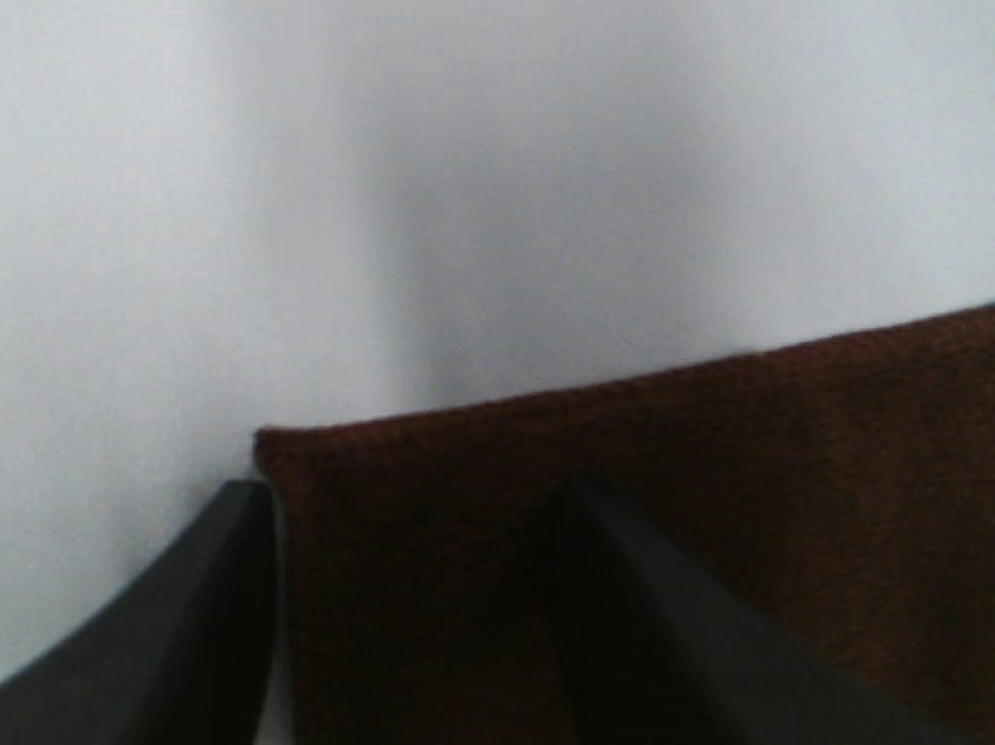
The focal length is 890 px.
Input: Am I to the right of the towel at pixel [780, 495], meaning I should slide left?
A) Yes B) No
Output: B) No
